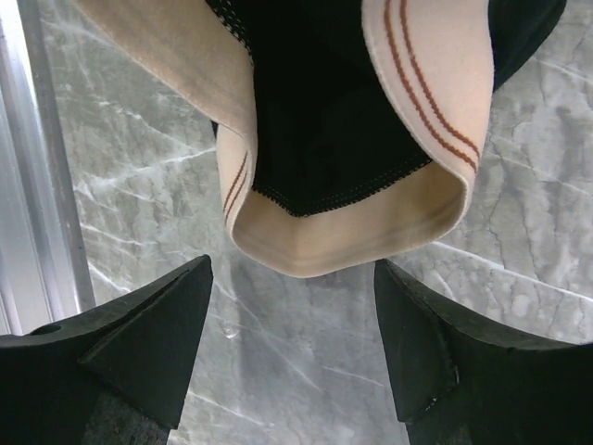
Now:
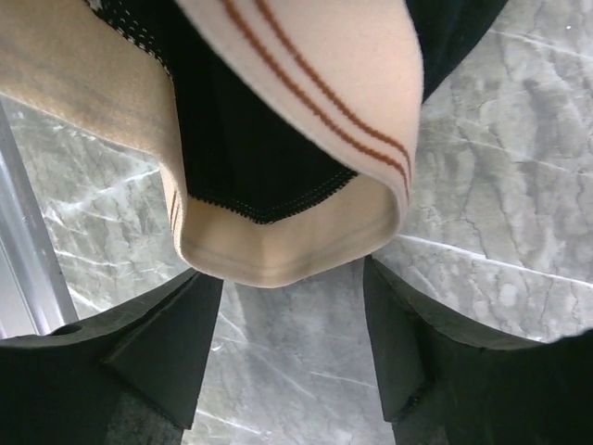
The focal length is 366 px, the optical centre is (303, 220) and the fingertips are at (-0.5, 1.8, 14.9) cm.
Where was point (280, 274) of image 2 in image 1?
[311, 265]
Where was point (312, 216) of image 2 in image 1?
[350, 213]
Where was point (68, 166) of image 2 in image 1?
[108, 142]
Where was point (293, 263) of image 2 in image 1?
[325, 256]
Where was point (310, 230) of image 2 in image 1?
[347, 225]
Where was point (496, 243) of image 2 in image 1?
[515, 255]
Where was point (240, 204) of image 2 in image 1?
[279, 195]
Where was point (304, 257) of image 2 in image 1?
[338, 250]
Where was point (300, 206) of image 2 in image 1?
[338, 202]
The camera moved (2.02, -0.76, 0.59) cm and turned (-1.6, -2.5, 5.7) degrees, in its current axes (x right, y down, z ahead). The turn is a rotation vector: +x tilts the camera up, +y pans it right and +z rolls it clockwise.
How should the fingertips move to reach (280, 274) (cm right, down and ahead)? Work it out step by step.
Match in image 1: (311, 265)
Lens distortion: small
Corrected for the turn = (311, 265) rotated by (1.6, 2.5, -5.7) degrees = (331, 253)
Parallax in x = 331 - 280 = 51 px
Pixels from centre = 331 - 303 = 28 px
Depth = (focal length × move right - pixels from centre × move ahead) / parallax = (366 × 2.02 - 28 × 0.59) / 51 = (739.32 - 16.52) / 51 = 722.8 / 51 = 14.2 cm
Right of the camera = (x - centre x) × depth / focal length = (280 - 303) × 14.2 / 366 = -0.9 cm
Down from the camera = (y - centre y) × depth / focal length = (274 - 220) × 14.2 / 366 = 2.1 cm
Offset = (right, down, depth) - fingertips = (-0.9, 2.1, 14.2) - (-0.5, 1.8, 14.9) = (-0.4, 0.3, -0.7) cm
Between the fingers? yes
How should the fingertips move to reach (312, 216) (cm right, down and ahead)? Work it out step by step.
Match in image 1: (350, 213)
Lens distortion: small
Corrected for the turn = (350, 213) rotated by (1.6, 2.5, -5.7) degrees = (365, 197)
Parallax in x = 365 - 312 = 53 px
Pixels from centre = 365 - 303 = 62 px
Depth = (focal length × move right - pixels from centre × move ahead) / parallax = (366 × 2.02 - 62 × 0.59) / 53 = (739.32 - 36.58) / 53 = 702.74 / 53 = 13.3 cm
Right of the camera = (x - centre x) × depth / focal length = (312 - 303) × 13.3 / 366 = 0.3 cm
Down from the camera = (y - centre y) × depth / focal length = (216 - 220) × 13.3 / 366 = -0.1 cm
Offset = (right, down, depth) - fingertips = (0.3, -0.1, 13.3) - (-0.5, 1.8, 14.9) = (0.8, -1.9, -1.6) cm
Between the fingers? no
